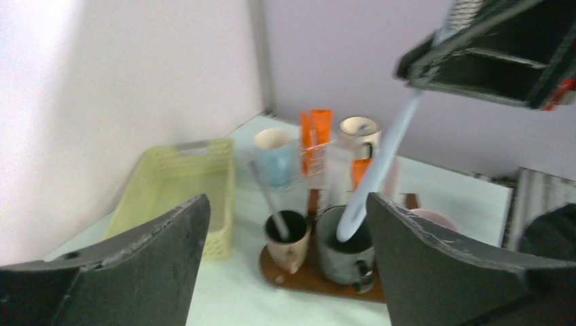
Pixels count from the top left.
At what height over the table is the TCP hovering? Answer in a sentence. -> The drop is 13.6 inches.
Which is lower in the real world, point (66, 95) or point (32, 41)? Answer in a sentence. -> It's point (66, 95).
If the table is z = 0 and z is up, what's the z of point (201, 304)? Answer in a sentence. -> It's 0.0 inches up.
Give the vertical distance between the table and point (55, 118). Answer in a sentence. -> It's 9.2 inches up.
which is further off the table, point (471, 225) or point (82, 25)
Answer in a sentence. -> Point (82, 25) is higher.
